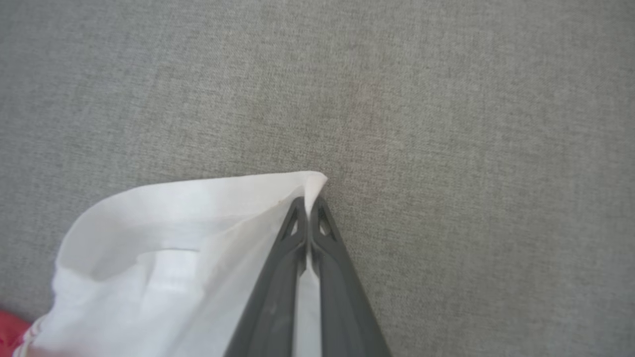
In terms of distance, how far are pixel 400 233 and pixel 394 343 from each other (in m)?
0.04

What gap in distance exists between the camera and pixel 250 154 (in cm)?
10.1

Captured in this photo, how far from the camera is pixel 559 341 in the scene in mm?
91

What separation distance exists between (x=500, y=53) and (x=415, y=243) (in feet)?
0.29

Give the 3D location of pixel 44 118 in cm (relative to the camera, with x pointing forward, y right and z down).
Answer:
(10.8, -12.8, -2.8)

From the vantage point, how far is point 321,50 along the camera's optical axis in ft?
0.34

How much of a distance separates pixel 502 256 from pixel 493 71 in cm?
7.7

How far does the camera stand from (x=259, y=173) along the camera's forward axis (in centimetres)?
10.0

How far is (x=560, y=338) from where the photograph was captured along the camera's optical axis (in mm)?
91

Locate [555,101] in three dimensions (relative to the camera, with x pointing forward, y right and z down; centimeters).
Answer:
(9.9, 10.2, -3.2)

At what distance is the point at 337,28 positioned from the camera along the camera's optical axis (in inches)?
4.18

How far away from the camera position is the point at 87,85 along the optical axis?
0.11m

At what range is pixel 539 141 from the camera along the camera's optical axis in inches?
3.83

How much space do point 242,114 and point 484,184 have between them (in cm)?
10.3
